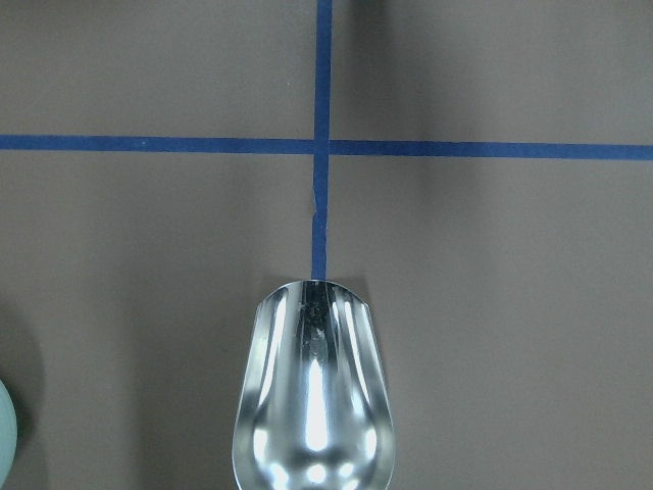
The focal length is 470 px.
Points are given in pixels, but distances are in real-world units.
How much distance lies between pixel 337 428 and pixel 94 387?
0.546ft

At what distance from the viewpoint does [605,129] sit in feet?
1.021

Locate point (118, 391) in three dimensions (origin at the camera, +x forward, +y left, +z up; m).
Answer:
(0.317, 0.141, -0.100)

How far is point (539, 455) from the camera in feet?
1.044

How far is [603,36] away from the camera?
1.014ft

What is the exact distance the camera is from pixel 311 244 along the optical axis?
314 millimetres

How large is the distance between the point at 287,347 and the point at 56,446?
0.176 m

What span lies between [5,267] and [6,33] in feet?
0.512

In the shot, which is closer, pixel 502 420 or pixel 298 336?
pixel 298 336

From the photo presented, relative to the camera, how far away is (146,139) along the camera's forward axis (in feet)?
1.025

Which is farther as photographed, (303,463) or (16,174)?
(16,174)

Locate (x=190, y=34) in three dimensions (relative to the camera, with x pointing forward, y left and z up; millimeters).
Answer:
(310, 91, 138)

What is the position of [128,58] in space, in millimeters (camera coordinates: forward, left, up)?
(311, 132, 122)

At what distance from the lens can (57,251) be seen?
31.5 cm

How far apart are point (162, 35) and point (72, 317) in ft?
0.648

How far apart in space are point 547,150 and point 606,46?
0.258ft

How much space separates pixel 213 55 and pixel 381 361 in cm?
22.8

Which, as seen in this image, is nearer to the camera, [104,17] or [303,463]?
[303,463]

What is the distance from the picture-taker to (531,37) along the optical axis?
1.015 ft

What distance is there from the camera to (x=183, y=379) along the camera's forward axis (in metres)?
0.317

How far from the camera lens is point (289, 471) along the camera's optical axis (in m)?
0.284
